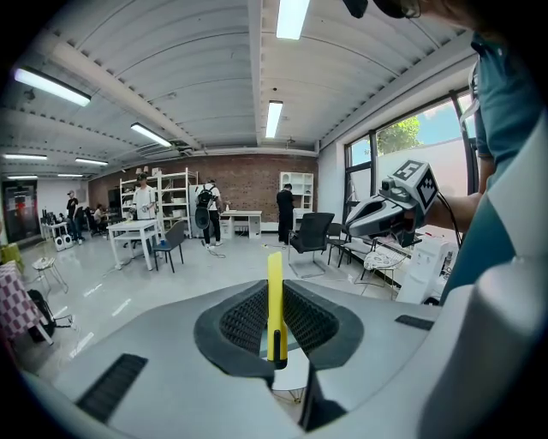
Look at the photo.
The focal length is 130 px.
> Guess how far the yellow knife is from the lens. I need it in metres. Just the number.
0.09
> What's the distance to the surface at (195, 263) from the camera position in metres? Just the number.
2.22
